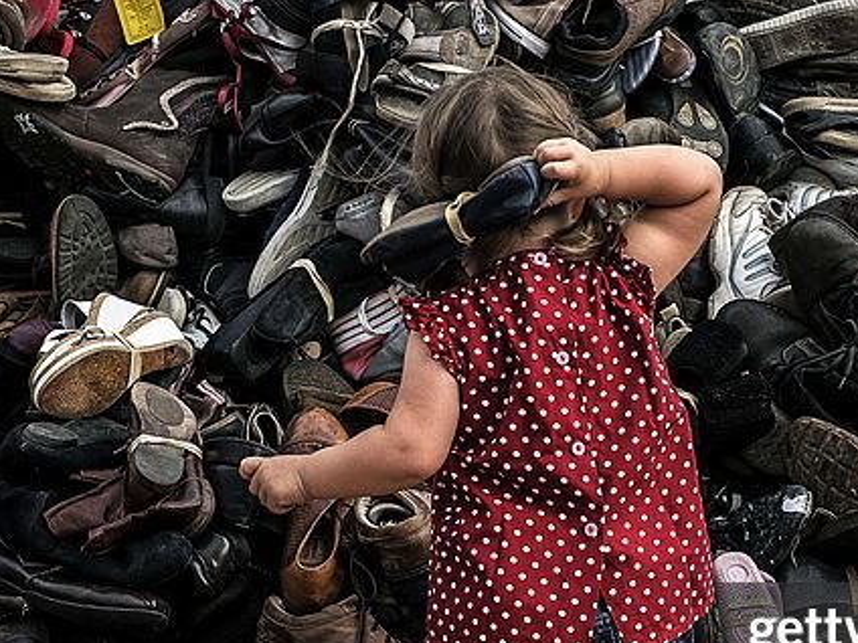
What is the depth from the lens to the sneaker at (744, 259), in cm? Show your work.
Opposite edges: (743, 186), (745, 299)
Actual size parallel to the image plane ~ 25.1 cm
Size in pixels = sqrt((745 - 743)**2 + (299 - 186)**2) = 113 px
Focal length ~ 1610 px
Distance from the camera = focal length * actual size / size in pixels = 1610 * 25.1 / 113 = 357.6 cm
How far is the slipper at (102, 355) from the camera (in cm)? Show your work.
Opposite edges: (34, 410), (177, 322)
Actual size parallel to the image plane ~ 33.7 cm
Size in pixels = sqrt((177 - 34)**2 + (410 - 322)**2) = 168 px
Distance from the camera = focal length * actual size / size in pixels = 1610 * 33.7 / 168 = 323.0 cm
